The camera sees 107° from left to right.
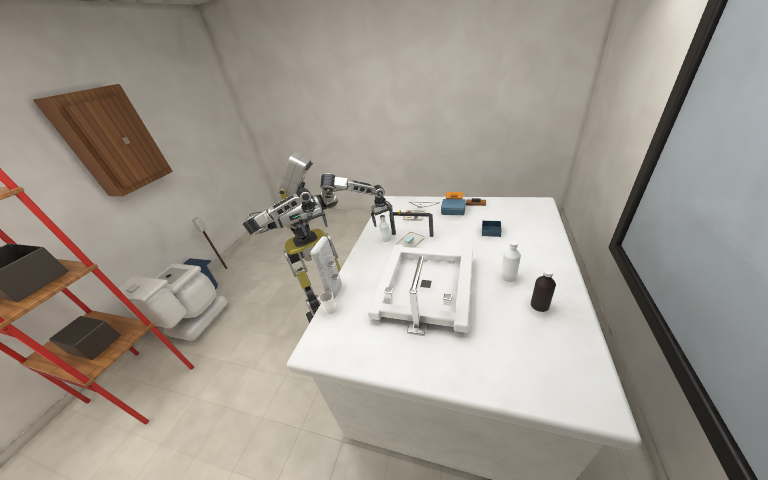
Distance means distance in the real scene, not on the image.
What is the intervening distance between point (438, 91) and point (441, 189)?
3.616 ft

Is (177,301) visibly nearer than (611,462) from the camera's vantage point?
No

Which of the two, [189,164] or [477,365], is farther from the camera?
[189,164]

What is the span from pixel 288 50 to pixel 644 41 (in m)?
3.049

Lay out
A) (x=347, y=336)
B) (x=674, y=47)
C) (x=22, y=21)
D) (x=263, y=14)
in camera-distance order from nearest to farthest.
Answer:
(x=347, y=336)
(x=674, y=47)
(x=22, y=21)
(x=263, y=14)

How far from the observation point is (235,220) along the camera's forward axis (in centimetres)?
367.5

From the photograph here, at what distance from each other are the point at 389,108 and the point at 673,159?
2.450 meters

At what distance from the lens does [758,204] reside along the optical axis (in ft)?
3.044

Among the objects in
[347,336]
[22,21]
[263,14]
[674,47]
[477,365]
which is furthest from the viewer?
[263,14]

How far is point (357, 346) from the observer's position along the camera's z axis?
1.247 meters

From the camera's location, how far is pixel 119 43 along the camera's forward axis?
2.411 meters

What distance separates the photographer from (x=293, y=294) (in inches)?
112.50

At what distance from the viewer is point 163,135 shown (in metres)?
2.785

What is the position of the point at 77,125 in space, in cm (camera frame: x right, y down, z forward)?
(-218.1, -81.5, 202.3)

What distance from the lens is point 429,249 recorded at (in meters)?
1.606

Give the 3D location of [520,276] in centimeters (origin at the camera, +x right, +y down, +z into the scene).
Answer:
(69.2, 18.5, 144.1)

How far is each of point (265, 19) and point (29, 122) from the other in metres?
2.141

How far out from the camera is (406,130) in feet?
10.548

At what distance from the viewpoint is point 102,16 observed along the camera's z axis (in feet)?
7.530

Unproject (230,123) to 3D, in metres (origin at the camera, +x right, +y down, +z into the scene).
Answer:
(-1.902, -1.443, 3.522)

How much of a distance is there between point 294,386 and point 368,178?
2.536 m

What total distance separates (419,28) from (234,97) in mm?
2393
